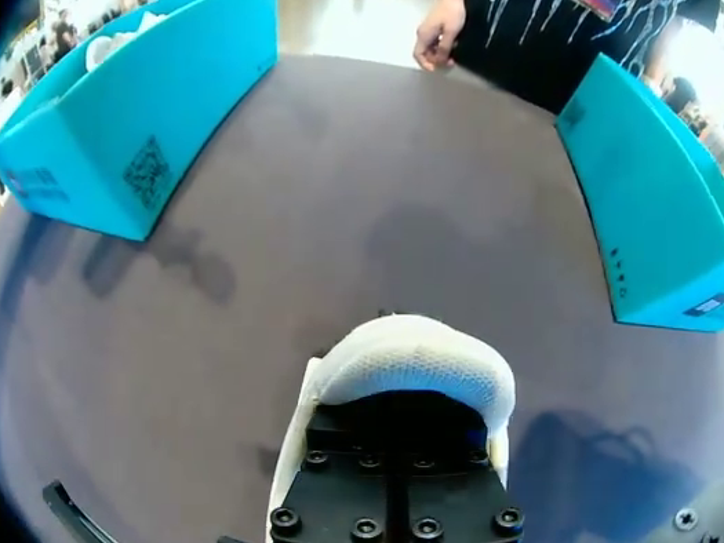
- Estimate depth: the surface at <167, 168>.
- approx. 0.191 m
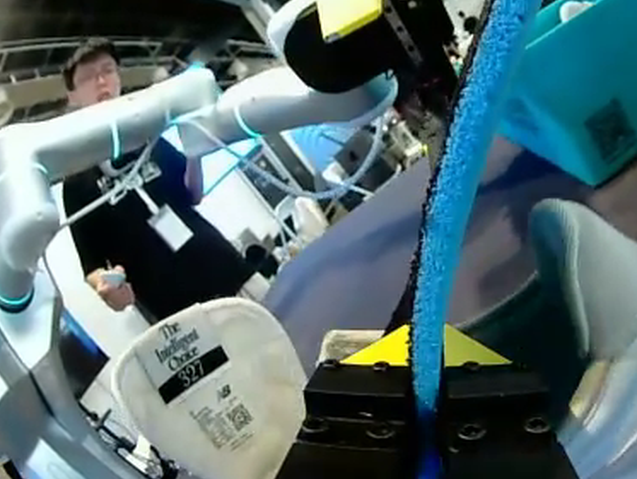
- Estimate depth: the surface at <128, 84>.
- approx. 5.347 m
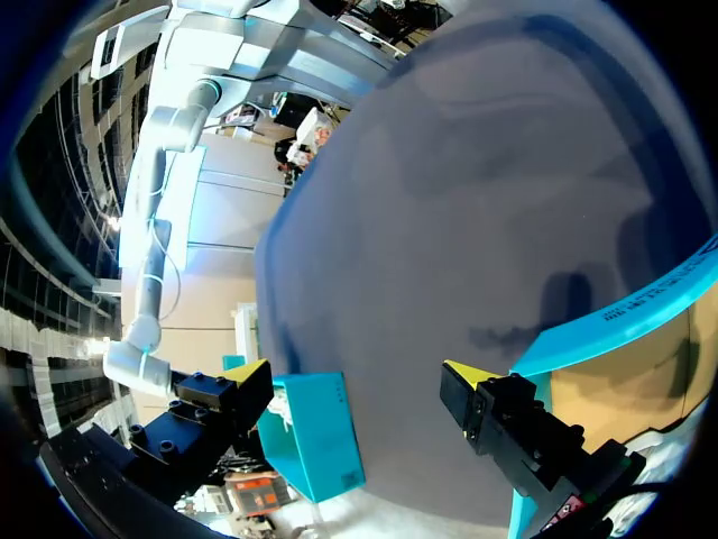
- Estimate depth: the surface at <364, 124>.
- approx. 0.497 m
